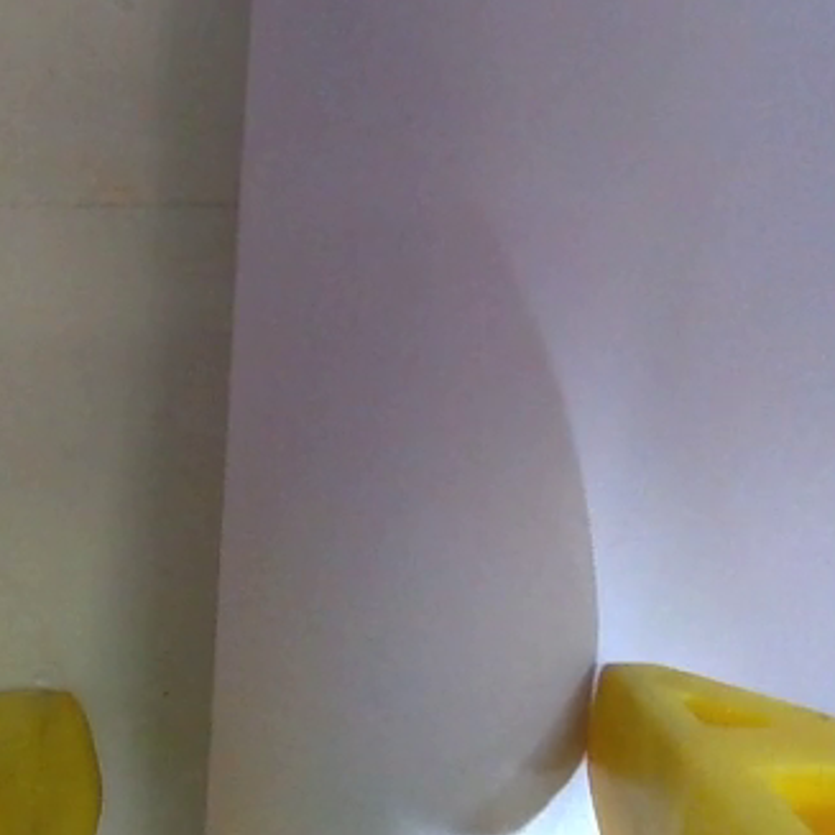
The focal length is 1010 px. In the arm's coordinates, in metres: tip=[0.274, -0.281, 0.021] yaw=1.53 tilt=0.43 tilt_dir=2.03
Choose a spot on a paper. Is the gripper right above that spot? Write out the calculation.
Paper: pixel (634, 37)
Going straight down, the gripper lands at: (319, 716)
Gap right in the picture ≈ 0.031 m
Gap up in the picture ≈ 0.061 m
Picture right, in the arm's axes = (cos(yaw), sin(yaw)) = (cos(1.53), sin(1.53)) = (0.041, 0.999)
Picture up, in the arm's axes = (-sin(yaw), cos(yaw)) = (-0.999, 0.041)
Move = gap right × picture right + gap up × picture up = 0.031 × (0.041, 0.999) + 0.061 × (-0.999, 0.041) = (-0.060, 0.033) m
Target = tip + move = (0.274, -0.281) + (-0.060, 0.033) = (0.214, -0.248) m
Distance to move = √((-0.060)² + 0.033²) = 0.068 m
Lined up (within 0.02 m)? 0.068 ≥ 0.02, so no
